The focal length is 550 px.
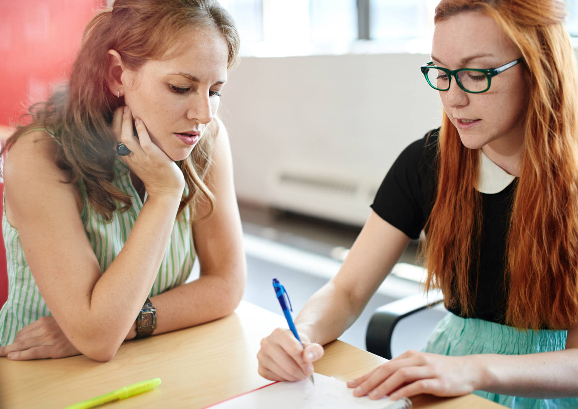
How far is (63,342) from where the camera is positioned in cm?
99

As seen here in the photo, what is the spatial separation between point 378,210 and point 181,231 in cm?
47

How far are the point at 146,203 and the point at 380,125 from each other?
257cm

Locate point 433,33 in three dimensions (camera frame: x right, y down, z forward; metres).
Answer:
(0.28, -0.34, 1.09)

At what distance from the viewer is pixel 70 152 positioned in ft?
3.51

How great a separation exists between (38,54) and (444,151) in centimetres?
84

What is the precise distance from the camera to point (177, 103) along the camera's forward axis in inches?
39.9

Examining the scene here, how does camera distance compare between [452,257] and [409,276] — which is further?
[409,276]

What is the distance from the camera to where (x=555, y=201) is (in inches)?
42.2

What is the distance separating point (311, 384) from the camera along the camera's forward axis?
836mm

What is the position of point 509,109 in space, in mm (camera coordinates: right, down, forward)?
(414, -179, 1042)

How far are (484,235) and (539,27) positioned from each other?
452 millimetres

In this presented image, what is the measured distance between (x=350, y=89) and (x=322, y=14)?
876mm

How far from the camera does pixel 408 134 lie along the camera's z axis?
3312 millimetres

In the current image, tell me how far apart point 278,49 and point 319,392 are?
12.9 feet

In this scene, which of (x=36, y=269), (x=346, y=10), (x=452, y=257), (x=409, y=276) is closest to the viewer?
(x=36, y=269)

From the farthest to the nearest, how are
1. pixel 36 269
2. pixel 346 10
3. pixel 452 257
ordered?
pixel 346 10 → pixel 452 257 → pixel 36 269

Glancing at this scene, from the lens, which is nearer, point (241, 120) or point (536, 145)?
point (536, 145)

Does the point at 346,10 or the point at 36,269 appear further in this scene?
the point at 346,10

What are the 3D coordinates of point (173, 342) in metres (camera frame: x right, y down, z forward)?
(-0.22, 0.26, 1.05)

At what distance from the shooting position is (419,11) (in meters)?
3.54

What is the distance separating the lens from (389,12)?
3.69m

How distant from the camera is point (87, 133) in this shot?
1.10 metres
